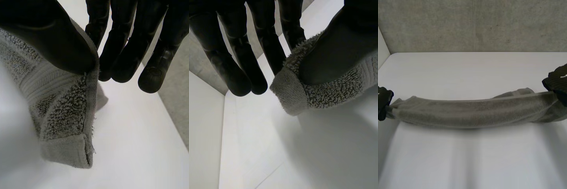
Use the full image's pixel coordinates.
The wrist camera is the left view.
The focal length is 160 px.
Input: depth from camera for the spot at (168, 182)
A. 28.1 cm
B. 46.1 cm
C. 75.6 cm
D. 123.9 cm
Output: B
Input: What's the range from the camera to the spot at (7, 81)?
A. 25.6 cm
B. 36.0 cm
Output: A
Input: From where the camera stands, is the spot at (160, 150) or the spot at (4, 134) closer?
A. the spot at (4, 134)
B. the spot at (160, 150)
Output: A
Input: How far apart, point to point, are the spot at (168, 182) and the spot at (106, 161)?
A. 106.4 cm
B. 53.4 cm
C. 211.9 cm
D. 26.8 cm
Output: D
Input: how far apart the spot at (4, 134) and the spot at (7, 81)
A. 4.3 cm
B. 8.4 cm
C. 16.3 cm
Output: B
Input: In this picture, how far from the camera is the spot at (106, 161)?
A. 17.1 cm
B. 64.7 cm
C. 8.8 cm
D. 33.2 cm
Output: D
Input: How far off is the spot at (180, 74) from the spot at (66, 171)?
A. 239.0 cm
B. 27.8 cm
C. 116.6 cm
D. 56.9 cm
Output: D
Input: Where along the depth axis is the spot at (180, 74), counting from the camera?
A. 39.4 cm
B. 61.2 cm
C. 16.3 cm
D. 25.3 cm
Output: B
